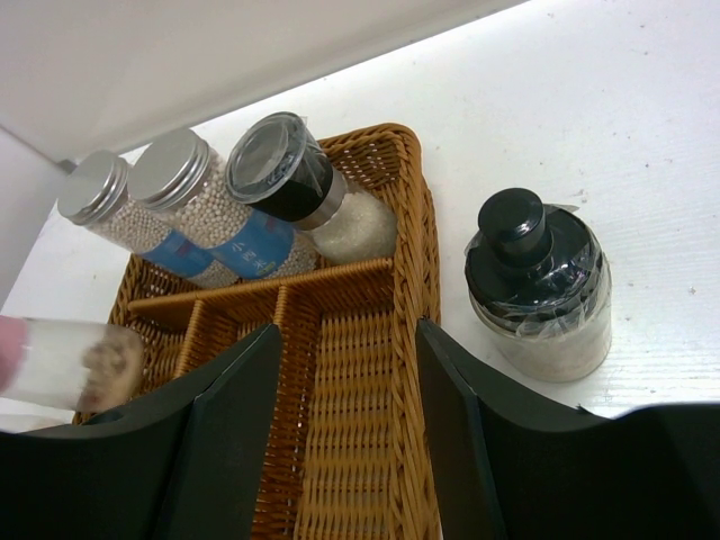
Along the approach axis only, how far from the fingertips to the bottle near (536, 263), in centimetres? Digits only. 3.7
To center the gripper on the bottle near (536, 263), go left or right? right
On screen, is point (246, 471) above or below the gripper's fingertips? below
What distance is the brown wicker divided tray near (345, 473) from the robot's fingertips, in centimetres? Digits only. 17.9
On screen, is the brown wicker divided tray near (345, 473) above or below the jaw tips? below
